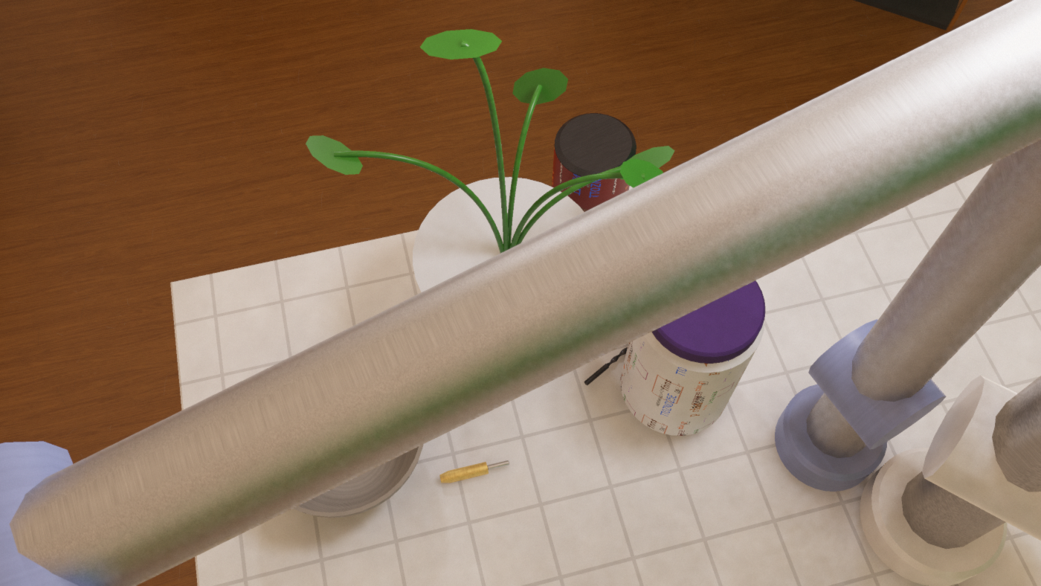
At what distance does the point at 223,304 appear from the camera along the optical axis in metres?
0.811

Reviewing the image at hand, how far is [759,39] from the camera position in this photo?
2.131 meters

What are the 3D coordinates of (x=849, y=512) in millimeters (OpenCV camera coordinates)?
(257, 171, 727)

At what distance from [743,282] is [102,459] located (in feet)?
0.729

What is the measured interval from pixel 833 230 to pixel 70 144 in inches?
78.47

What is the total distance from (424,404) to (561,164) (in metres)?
0.467

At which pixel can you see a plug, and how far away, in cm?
(470,471), 73.1 cm

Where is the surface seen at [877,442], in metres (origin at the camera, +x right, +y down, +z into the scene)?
(0.238, 0.100, 0.622)

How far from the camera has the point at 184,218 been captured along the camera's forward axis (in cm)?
188.5

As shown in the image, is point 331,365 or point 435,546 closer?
point 331,365

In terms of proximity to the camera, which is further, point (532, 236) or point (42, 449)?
point (532, 236)

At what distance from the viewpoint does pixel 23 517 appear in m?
0.303

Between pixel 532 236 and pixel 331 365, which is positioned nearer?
pixel 331 365

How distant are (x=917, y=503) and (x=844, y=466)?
2.36 inches

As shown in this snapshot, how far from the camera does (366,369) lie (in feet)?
0.984

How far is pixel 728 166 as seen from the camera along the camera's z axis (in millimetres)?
304

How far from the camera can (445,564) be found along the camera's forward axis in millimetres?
706

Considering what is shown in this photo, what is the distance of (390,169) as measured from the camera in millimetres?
1947
